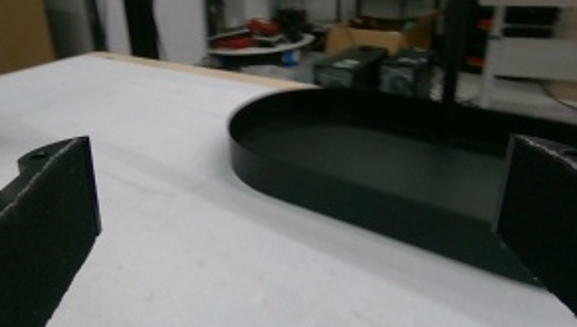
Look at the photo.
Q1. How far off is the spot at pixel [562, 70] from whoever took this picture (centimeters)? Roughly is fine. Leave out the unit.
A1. 168

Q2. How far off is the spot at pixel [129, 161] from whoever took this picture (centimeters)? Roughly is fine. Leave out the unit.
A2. 34

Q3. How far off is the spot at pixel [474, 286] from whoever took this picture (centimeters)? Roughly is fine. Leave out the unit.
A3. 22

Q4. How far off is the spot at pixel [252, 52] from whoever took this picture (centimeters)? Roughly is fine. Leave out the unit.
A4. 288

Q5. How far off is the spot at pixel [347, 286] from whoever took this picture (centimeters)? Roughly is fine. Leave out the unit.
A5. 22

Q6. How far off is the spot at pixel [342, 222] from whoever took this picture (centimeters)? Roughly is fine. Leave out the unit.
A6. 27

